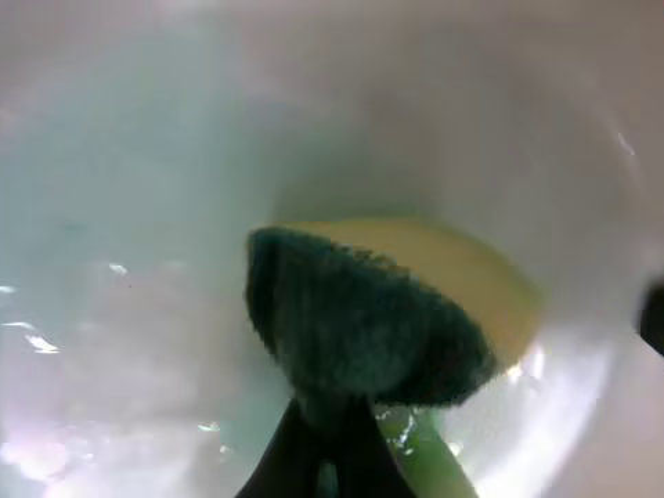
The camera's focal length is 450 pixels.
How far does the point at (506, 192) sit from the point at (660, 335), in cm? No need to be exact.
6 centimetres.

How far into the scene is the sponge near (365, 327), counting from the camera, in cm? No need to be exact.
9 centimetres.

